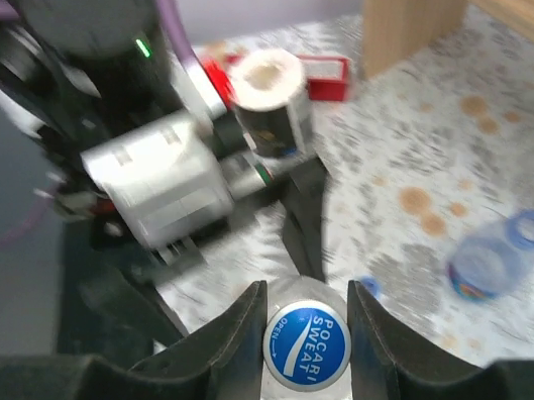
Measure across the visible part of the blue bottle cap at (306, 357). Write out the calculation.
Physical size ≈ 2.7 cm
Opposite edges: (306, 300), (306, 391)
Size in pixels = 391 - 300 = 91 px
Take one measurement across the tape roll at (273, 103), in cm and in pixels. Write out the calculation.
Physical size ≈ 13.5 cm
Opposite edges: (263, 49), (280, 157)
Size in pixels = sqrt((280 - 263)^2 + (157 - 49)^2) = 109 px
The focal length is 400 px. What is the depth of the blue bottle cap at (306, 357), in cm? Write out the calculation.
Distance from the camera = focal length * physical size / size in pixels = 400 * 2.7 / 91 = 11.9 cm
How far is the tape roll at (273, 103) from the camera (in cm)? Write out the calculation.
Distance from the camera = focal length * physical size / size in pixels = 400 * 13.5 / 109 = 49.5 cm
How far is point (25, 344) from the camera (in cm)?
47.0
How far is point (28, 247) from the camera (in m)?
0.53
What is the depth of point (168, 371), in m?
0.07
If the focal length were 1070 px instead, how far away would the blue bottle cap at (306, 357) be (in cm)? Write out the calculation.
Distance from the camera = focal length * physical size / size in pixels = 1070 * 2.7 / 91 = 31.7 cm
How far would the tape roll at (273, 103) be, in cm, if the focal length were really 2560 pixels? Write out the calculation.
Distance from the camera = focal length * physical size / size in pixels = 2560 * 13.5 / 109 = 317.1 cm
